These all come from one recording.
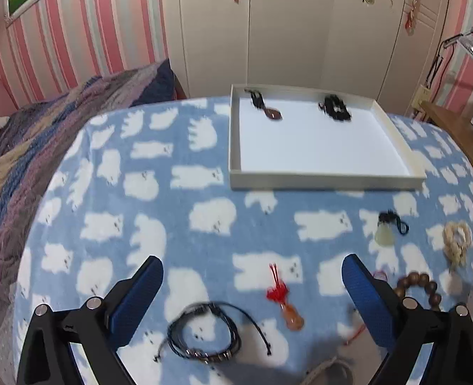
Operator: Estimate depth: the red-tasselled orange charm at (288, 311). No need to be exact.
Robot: 8 in
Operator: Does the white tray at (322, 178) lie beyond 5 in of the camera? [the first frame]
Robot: Yes
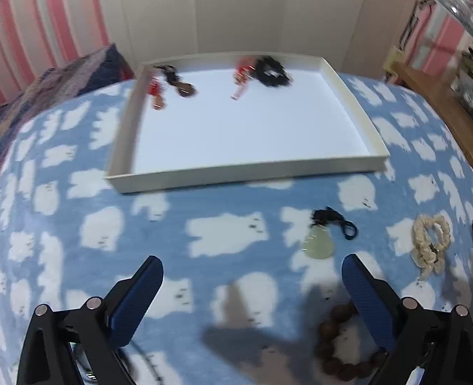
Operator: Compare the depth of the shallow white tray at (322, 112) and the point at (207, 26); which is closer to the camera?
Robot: The shallow white tray at (322, 112)
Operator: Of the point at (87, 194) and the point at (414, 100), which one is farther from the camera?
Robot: The point at (414, 100)
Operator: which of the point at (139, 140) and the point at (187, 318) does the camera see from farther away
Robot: The point at (139, 140)
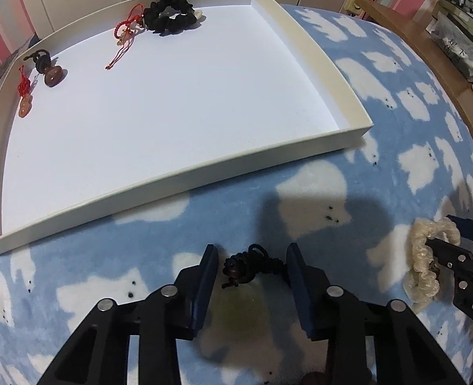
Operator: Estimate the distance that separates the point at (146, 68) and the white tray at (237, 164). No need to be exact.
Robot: 5 in
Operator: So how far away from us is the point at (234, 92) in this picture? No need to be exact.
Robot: 6 in
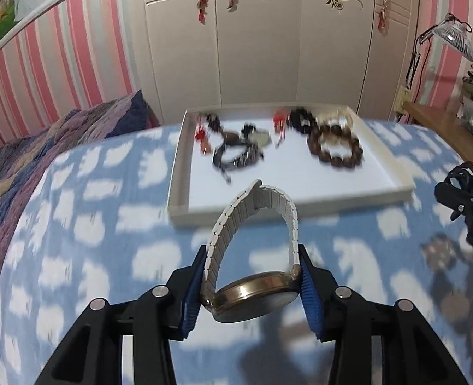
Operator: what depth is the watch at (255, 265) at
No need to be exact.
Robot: 8 in
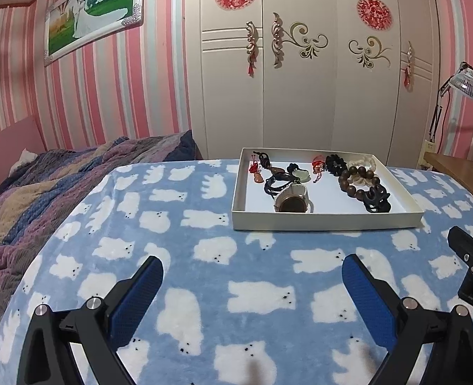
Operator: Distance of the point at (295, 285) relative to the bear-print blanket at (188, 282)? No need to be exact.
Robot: 5 in
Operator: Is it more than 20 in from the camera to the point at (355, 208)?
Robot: No
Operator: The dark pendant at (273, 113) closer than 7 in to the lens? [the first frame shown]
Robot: No
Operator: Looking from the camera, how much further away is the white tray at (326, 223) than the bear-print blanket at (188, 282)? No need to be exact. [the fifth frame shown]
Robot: 2 in
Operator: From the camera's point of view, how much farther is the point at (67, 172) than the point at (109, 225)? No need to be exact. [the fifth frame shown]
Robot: 30 in
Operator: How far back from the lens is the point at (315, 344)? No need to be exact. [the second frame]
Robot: 6 in
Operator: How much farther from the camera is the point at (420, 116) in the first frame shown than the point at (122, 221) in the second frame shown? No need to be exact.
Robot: 26 in
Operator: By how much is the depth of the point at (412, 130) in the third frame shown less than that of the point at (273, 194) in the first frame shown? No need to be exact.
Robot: 4 in
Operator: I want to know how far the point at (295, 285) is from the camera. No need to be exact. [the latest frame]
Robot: 9 in
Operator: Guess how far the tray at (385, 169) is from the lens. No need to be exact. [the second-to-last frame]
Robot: 12 in
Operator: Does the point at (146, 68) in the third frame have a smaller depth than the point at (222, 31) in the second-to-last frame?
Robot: Yes
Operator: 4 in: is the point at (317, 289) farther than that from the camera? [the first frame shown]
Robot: Yes
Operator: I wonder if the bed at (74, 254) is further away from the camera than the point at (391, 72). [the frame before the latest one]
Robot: No
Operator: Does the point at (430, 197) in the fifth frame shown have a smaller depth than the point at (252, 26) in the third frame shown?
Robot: No
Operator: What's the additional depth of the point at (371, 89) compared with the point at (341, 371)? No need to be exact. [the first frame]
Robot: 34 in
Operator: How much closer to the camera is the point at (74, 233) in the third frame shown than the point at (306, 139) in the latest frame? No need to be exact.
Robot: 41 in
